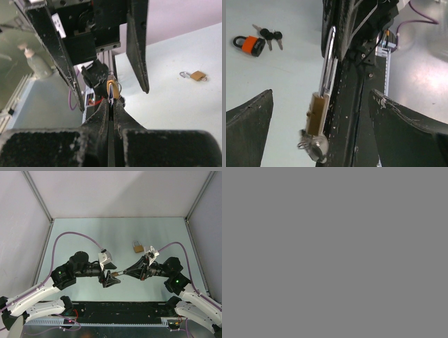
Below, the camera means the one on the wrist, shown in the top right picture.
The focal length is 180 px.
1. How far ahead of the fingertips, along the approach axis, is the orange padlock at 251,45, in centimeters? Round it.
About 25 centimeters.
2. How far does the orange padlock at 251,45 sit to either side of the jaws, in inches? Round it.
Probably 7 inches left.
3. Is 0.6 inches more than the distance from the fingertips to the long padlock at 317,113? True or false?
False
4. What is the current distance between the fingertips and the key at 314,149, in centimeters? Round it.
4 centimeters away.
